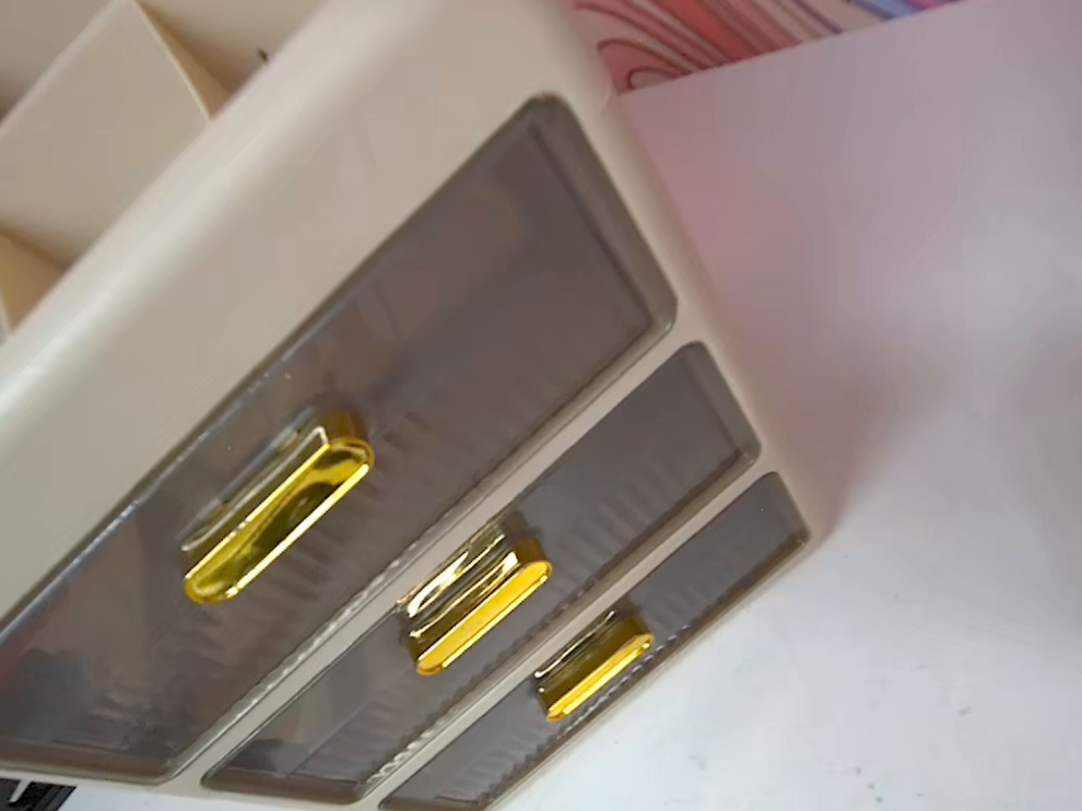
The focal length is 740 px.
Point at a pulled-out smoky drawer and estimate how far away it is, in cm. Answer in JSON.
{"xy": [672, 441], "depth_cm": 22.0}
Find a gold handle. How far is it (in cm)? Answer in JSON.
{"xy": [322, 455], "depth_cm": 16.6}
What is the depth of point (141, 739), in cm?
20.4
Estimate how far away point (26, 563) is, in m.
0.16
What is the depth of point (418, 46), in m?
0.13
